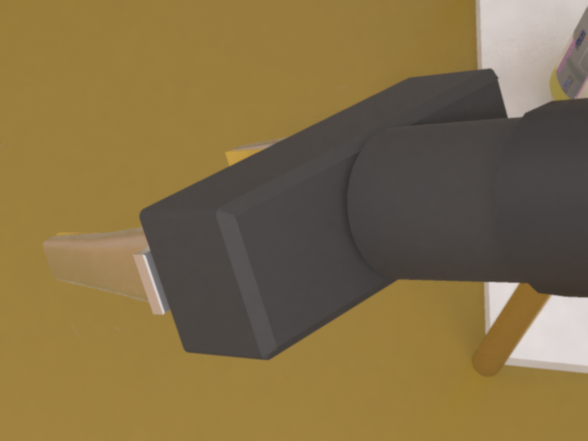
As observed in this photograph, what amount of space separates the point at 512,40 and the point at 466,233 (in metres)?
0.62

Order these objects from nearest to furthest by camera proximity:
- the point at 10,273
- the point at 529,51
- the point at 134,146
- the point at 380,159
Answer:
the point at 380,159 → the point at 10,273 → the point at 134,146 → the point at 529,51

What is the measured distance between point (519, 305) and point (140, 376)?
0.22 metres

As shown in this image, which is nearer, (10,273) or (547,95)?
(10,273)

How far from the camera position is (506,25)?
1.00 metres

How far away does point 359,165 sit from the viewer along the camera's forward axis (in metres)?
0.43

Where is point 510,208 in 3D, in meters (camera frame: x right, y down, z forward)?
(0.056, -0.003, 0.376)

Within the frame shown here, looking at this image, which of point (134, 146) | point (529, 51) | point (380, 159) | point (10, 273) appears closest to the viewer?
point (380, 159)

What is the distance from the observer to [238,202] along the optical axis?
406 millimetres

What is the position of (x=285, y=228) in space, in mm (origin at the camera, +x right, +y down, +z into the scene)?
(-2, 2, 414)

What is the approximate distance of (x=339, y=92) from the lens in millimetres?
961

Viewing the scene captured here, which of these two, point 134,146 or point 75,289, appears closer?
point 75,289

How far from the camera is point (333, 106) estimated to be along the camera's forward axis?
0.95 meters

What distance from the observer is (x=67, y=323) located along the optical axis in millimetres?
849

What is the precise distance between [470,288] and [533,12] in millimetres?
221

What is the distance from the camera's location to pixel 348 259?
43.0 cm

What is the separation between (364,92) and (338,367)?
0.20 m

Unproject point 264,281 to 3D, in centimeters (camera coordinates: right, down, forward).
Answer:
(-0.8, 1.7, 40.8)

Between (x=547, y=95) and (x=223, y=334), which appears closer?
(x=223, y=334)

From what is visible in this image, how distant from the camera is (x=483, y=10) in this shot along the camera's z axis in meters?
1.00

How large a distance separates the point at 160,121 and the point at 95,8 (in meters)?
0.10

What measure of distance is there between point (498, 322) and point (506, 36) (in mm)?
249

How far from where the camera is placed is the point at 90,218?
2.904ft
